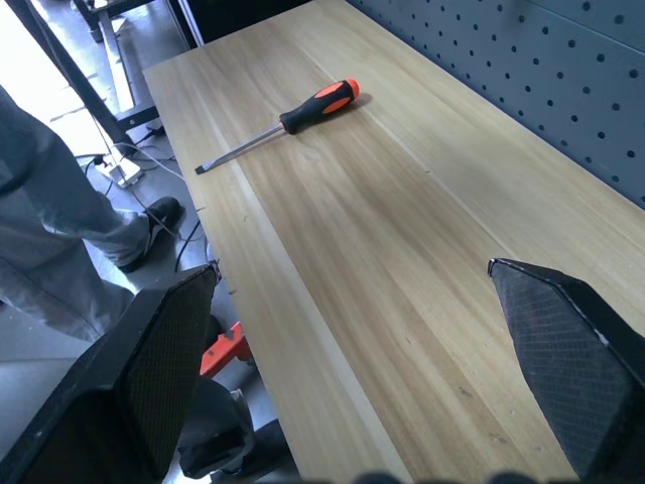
- lens-to-spot at pixel (26, 256) distance: 0.678 m
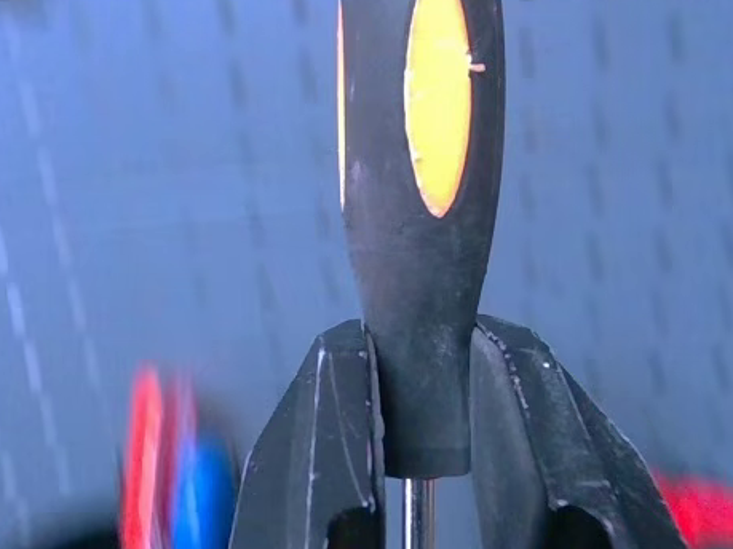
- lens-to-screwdriver at (417, 187) distance: 0.087 m
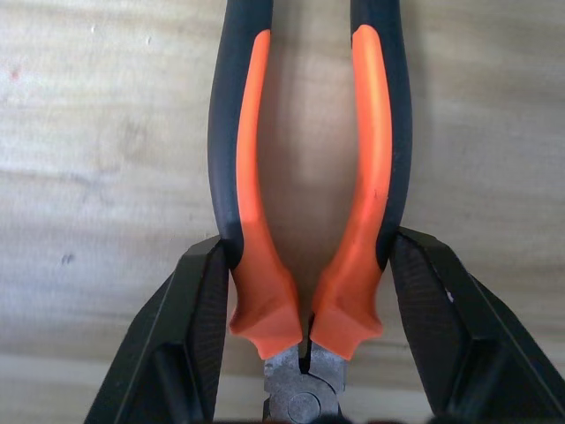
- lens-to-spot at pixel (543, 71) distance: 0.111 m
